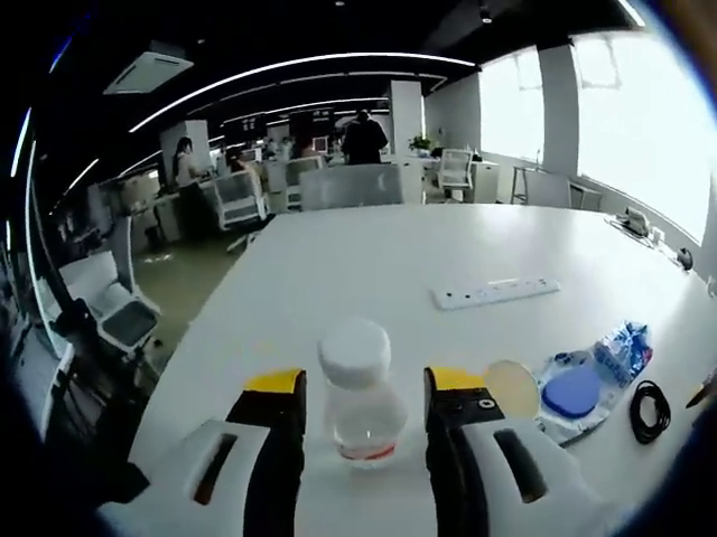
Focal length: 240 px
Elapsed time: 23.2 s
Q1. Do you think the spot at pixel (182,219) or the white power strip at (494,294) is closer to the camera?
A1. white power strip at (494,294)

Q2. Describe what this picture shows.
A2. A two-fingered gripper is positioned around a small clear bottle with a white cap in an open office, with people and chairs in the background.

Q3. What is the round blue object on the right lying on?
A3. The round blue object is lying on a crumpled plastic wrapper.

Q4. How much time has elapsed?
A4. 23.2 s

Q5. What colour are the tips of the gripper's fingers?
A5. Yellow

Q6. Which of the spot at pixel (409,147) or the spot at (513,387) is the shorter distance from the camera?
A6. spot at (513,387)

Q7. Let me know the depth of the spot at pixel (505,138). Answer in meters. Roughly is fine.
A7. 2.9

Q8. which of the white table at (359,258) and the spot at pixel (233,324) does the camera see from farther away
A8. white table at (359,258)

